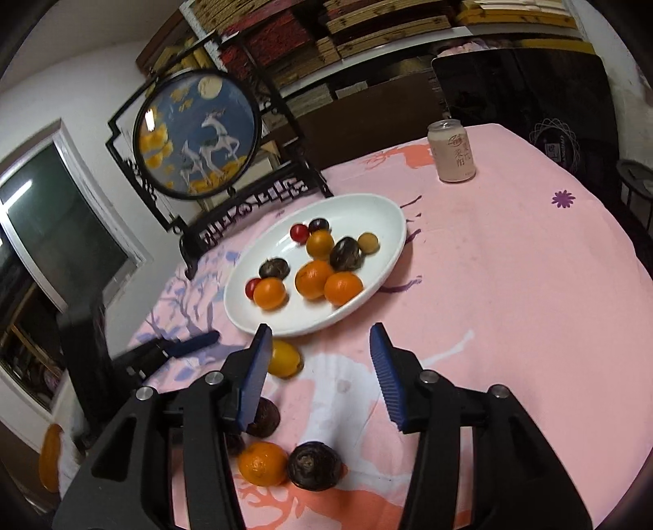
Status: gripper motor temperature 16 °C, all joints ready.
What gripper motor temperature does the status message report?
The reported gripper motor temperature is 16 °C.
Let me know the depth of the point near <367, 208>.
Roughly 13.8 inches.
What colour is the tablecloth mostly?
Light pink
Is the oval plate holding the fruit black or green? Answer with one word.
White
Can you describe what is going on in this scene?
A black two-fingered gripper reaches over a table covered with a pink patterned cloth. An oval white plate holds orange, dark and red fruits, and more fruits lie on the cloth near the gripper. A carved black stand with a round decorated panel and a can are also on the table.
